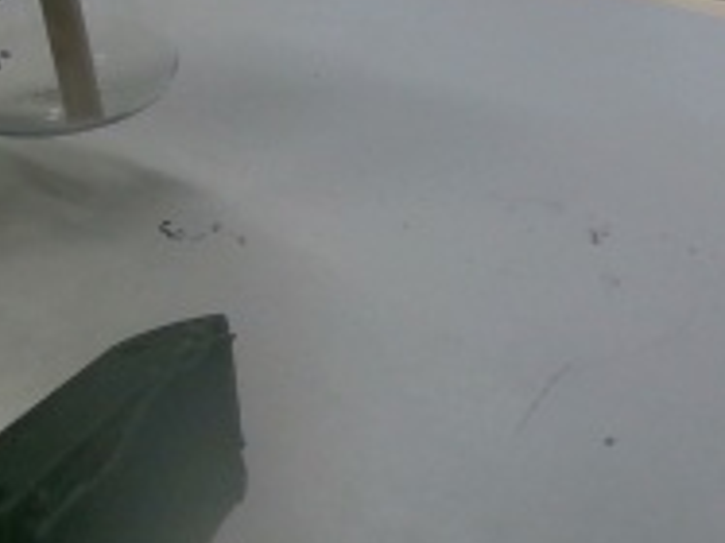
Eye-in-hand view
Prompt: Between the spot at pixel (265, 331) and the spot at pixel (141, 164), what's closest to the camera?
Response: the spot at pixel (265, 331)

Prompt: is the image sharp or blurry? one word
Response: Blurry

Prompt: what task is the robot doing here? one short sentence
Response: Can't tell from this frame, it mostly shows a bare, marked surface with nothing clearly being handled.

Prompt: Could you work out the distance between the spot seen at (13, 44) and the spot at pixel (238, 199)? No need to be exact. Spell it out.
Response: eight centimetres

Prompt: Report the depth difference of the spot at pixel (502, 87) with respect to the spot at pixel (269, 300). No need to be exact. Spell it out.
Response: eleven centimetres

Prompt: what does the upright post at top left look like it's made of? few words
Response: Wood, by the look of it

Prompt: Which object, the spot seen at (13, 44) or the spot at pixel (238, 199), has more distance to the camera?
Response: the spot at pixel (238, 199)

